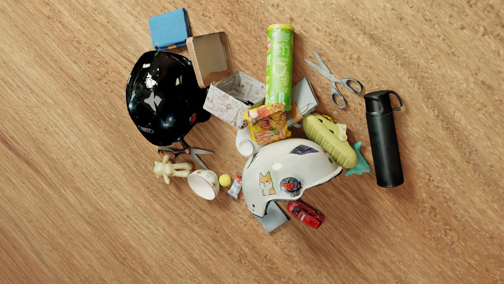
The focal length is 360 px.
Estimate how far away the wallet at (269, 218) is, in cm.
118.0
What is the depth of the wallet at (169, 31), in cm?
108.8
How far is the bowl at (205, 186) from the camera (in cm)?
120.4
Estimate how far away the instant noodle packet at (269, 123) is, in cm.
92.1
